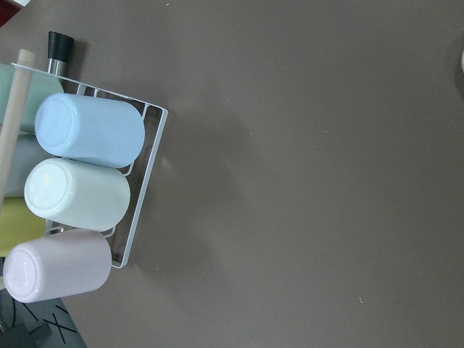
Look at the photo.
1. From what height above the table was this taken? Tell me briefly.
The camera is at 16.4 inches.
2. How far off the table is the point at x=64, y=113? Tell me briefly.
Its height is 6.1 inches.
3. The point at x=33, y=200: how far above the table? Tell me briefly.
Its height is 6.1 inches.
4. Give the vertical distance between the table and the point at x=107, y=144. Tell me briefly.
It's 4.8 inches up.
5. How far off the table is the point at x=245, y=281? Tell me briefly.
Its height is 0.0 inches.
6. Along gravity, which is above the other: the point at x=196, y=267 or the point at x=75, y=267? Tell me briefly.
The point at x=75, y=267 is higher.
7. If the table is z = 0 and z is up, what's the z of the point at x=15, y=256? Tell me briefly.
Its height is 6.0 inches.
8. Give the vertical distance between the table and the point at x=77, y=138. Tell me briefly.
It's 6.0 inches up.
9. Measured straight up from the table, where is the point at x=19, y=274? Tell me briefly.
Its height is 6.1 inches.
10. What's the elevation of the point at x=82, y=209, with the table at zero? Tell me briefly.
Its height is 5.3 inches.
